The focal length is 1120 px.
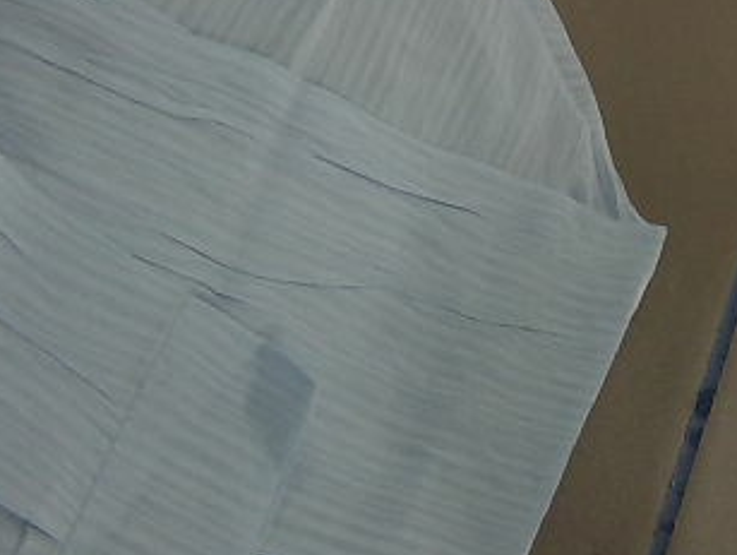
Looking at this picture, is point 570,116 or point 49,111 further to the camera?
point 570,116

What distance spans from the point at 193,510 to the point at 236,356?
4.3 cm

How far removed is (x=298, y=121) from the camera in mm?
333

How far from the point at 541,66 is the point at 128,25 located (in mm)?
164

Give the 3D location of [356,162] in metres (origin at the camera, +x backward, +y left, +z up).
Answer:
(-0.347, 0.004, 0.036)

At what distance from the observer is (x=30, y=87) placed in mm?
281

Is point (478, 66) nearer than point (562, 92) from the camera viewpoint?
Yes

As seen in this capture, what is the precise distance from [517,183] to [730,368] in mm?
158

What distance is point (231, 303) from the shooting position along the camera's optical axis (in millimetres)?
318

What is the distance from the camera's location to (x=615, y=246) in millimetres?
417

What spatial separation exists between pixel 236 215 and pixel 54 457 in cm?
8.3

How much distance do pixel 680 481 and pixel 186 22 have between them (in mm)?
281

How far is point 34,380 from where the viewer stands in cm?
28.1

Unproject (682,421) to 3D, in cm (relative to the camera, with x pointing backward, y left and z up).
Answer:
(-46.3, -13.0, -6.0)

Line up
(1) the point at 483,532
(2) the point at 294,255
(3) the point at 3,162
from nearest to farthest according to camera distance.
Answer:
(3) the point at 3,162 < (2) the point at 294,255 < (1) the point at 483,532

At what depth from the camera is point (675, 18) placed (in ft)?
1.50

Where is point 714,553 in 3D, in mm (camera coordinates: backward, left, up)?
(-477, -147, -117)

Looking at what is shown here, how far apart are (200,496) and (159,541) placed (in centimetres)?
1.6

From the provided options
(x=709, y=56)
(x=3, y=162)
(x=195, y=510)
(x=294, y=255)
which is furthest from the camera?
(x=709, y=56)

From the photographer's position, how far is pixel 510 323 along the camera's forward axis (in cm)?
38.6

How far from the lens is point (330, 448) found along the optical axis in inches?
13.33

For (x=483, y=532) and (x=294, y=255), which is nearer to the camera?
(x=294, y=255)

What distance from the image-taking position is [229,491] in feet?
1.04
